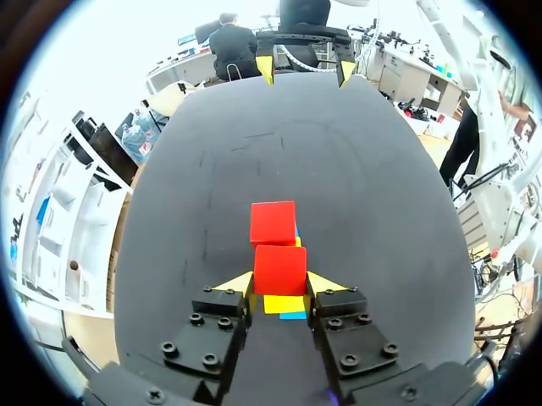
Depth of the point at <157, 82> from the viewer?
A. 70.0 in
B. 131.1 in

A.

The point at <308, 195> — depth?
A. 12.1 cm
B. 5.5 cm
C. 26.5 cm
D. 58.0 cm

C.

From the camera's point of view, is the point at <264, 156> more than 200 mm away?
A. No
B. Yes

B.

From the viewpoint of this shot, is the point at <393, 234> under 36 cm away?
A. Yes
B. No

A.

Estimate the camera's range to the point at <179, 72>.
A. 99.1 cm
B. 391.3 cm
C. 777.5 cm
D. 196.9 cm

D.

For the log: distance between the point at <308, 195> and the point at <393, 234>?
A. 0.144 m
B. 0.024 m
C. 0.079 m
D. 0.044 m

A.

